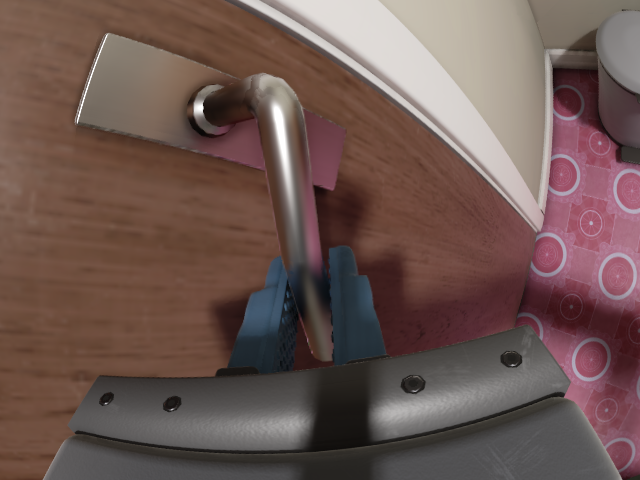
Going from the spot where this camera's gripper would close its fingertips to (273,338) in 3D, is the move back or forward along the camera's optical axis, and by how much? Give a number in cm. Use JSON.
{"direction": "back", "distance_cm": 5.7}

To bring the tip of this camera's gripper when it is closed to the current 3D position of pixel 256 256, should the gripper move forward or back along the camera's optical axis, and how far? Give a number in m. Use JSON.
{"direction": "forward", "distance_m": 0.022}

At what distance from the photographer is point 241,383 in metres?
0.063

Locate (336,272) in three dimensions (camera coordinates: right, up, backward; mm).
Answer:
(6, -13, -125)

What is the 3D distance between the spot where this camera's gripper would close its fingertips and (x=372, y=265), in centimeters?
10.8

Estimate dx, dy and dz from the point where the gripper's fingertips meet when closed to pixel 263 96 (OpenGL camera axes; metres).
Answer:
(-0.015, 0.059, 0.058)

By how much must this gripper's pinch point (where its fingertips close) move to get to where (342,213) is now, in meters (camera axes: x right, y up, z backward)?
(0.018, 0.032, -0.063)

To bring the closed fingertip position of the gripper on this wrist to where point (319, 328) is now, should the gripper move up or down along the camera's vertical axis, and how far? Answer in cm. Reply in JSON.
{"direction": "down", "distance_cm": 2.3}

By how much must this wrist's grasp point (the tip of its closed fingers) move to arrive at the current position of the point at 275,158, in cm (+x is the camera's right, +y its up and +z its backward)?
(-1.1, 4.0, 5.3)

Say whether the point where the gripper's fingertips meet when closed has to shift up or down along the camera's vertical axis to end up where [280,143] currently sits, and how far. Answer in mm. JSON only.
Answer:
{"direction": "up", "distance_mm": 44}

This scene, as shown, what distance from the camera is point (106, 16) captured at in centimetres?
9.2

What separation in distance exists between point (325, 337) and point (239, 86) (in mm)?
105

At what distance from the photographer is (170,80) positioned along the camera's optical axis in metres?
0.117

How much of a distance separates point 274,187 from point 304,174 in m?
0.011

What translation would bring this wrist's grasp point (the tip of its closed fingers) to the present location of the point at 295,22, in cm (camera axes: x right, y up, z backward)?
(-1.2, 13.9, -0.4)

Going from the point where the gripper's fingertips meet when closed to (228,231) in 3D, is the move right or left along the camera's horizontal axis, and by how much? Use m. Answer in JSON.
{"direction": "left", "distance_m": 0.044}

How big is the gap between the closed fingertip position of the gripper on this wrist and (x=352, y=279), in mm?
38

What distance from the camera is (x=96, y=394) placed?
0.202 feet

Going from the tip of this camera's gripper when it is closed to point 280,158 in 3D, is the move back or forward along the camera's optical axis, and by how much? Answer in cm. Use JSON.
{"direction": "back", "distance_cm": 5.3}

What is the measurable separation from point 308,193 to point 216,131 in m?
0.060
